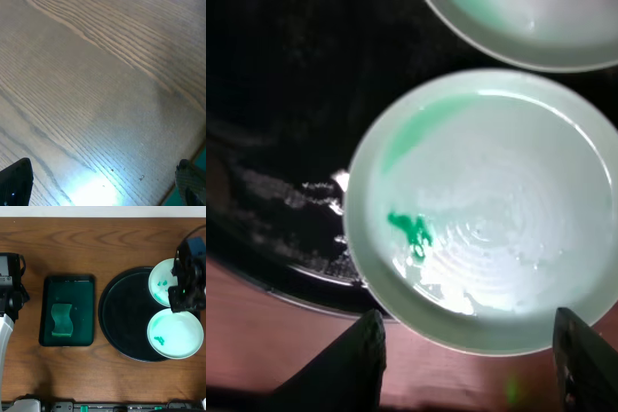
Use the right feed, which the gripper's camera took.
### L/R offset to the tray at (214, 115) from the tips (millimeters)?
163mm to the left.

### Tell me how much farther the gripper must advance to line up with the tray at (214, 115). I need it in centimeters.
17.0cm.

